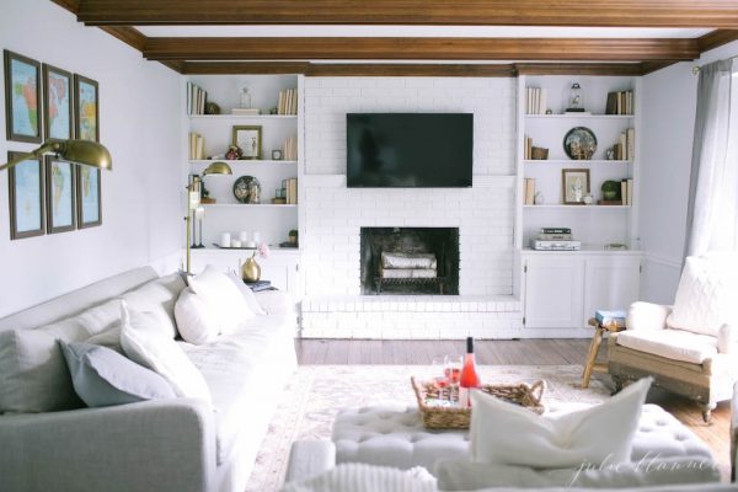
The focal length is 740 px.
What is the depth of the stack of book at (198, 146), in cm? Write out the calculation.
Endpoints: (196, 132), (197, 160)
Real span ≈ 26.9 cm
Apparent span = √((197 - 196)² + (160 - 132)²) = 28 px
Depth = focal length · real span / apparent span = 740 · 26.9 / 28 = 710.9 cm
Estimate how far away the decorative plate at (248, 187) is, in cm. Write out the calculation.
Endpoints: (246, 175), (246, 204)
Real span ≈ 28.3 cm
Apparent span = 204 - 175 = 29 px
Depth = focal length · real span / apparent span = 740 · 28.3 / 29 = 722.1 cm
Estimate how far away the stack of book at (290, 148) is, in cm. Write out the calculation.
Endpoints: (290, 137), (290, 160)
Real span ≈ 23.2 cm
Apparent span = 160 - 137 = 23 px
Depth = focal length · real span / apparent span = 740 · 23.2 / 23 = 746.4 cm
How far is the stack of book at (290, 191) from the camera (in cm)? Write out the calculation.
Endpoints: (289, 177), (289, 204)
Real span ≈ 26.3 cm
Apparent span = 204 - 177 = 27 px
Depth = focal length · real span / apparent span = 740 · 26.3 / 27 = 720.8 cm
